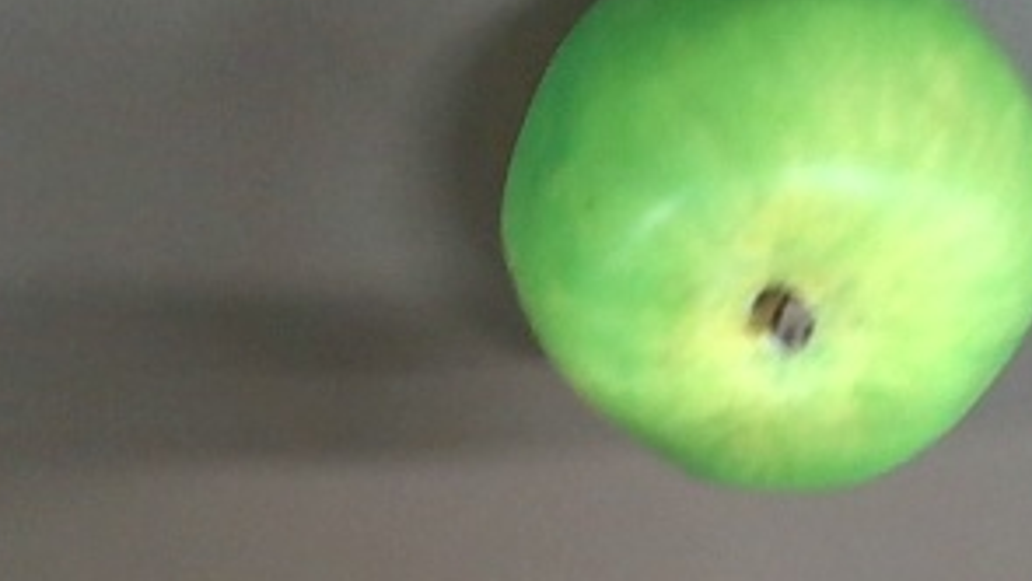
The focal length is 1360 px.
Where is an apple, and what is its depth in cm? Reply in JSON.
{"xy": [781, 211], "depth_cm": 17.1}
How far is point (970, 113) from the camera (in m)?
0.17
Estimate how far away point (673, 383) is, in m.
0.18
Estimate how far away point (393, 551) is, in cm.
27.7
